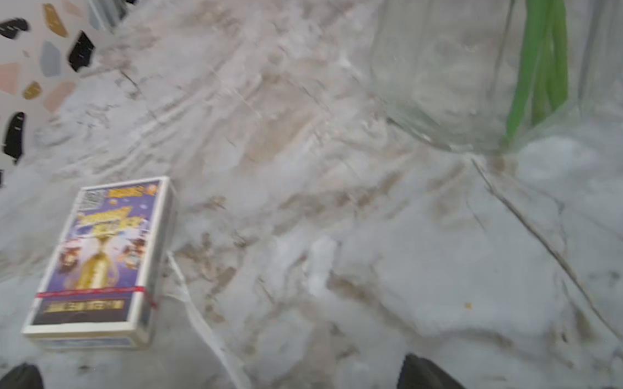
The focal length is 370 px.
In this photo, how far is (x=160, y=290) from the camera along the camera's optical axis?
18.6cm

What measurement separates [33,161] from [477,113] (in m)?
0.31

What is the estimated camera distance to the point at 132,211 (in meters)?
0.20

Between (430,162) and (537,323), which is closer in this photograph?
(537,323)

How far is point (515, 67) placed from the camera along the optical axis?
7.44 inches

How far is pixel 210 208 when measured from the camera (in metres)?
0.22

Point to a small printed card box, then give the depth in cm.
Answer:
[100,263], 17.8 cm

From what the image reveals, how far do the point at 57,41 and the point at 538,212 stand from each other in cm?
49.2

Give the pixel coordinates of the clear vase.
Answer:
(442, 57)

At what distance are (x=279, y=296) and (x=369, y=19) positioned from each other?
25.4 centimetres

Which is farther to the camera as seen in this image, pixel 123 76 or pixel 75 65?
pixel 75 65

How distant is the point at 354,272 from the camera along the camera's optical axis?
18.8cm

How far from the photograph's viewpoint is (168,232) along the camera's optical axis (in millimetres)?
205

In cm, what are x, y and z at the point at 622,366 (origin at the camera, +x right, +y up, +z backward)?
(10.4, -5.5, -16.2)

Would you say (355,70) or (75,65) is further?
(75,65)

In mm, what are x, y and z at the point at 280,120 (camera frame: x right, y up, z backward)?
(-24, 49, -265)

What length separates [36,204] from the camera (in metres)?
0.23

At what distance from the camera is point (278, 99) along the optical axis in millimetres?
282

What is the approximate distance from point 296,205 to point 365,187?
39 mm
